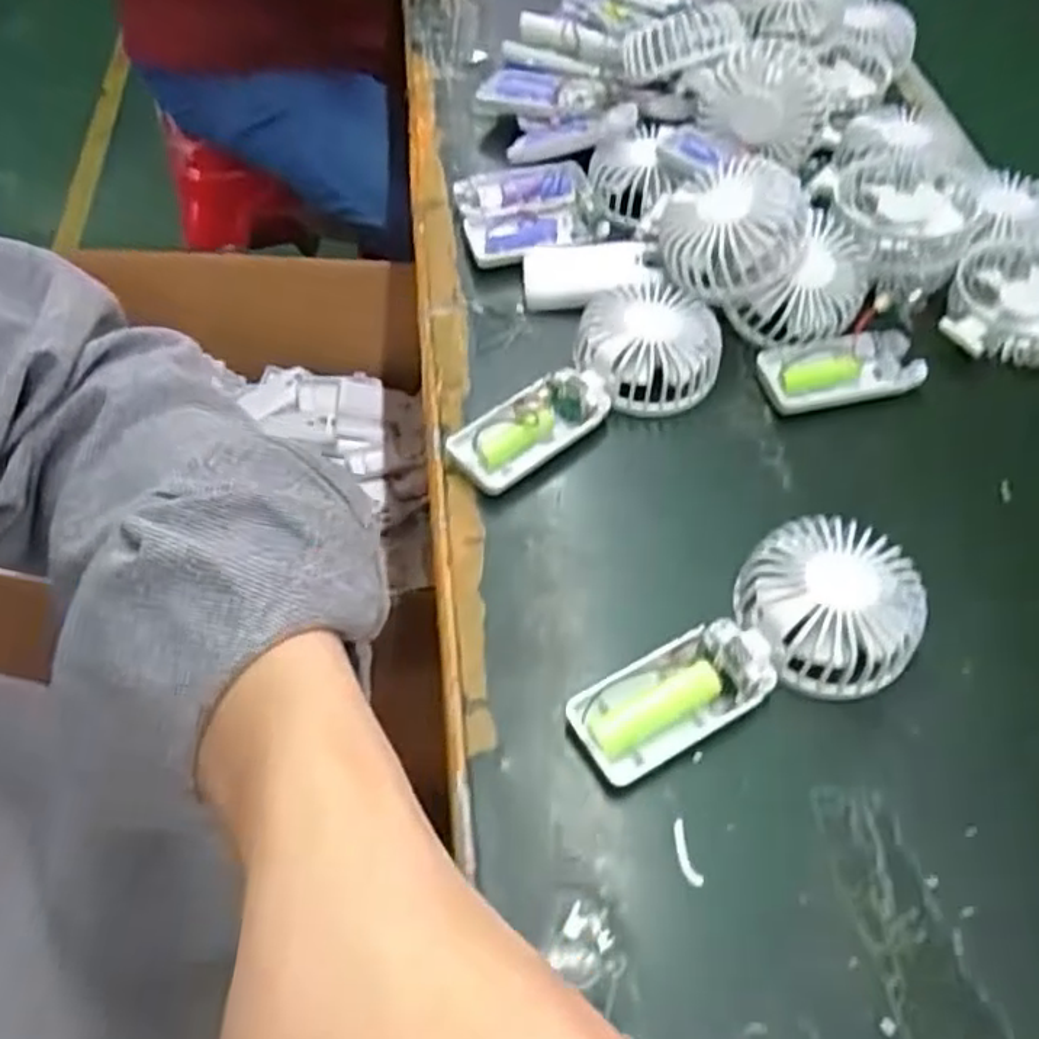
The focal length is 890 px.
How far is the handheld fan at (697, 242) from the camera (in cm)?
56.1
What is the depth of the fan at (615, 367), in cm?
51.5
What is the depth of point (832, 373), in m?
0.529
